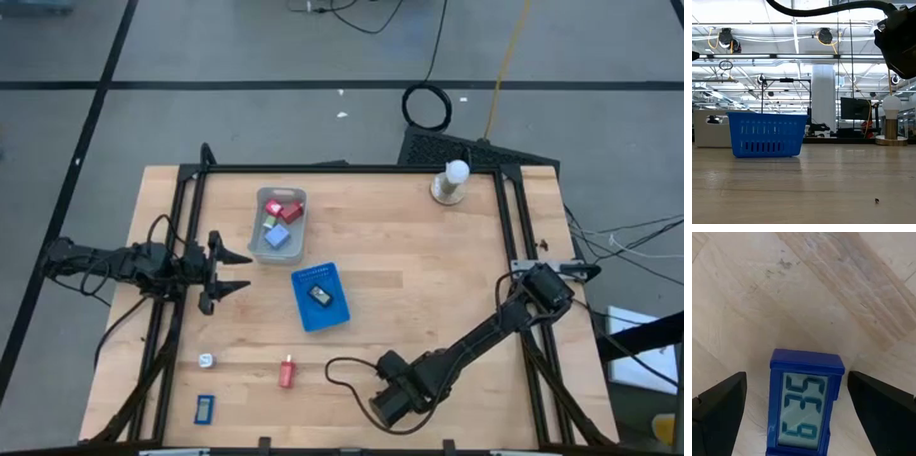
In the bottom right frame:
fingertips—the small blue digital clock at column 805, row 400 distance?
17 mm
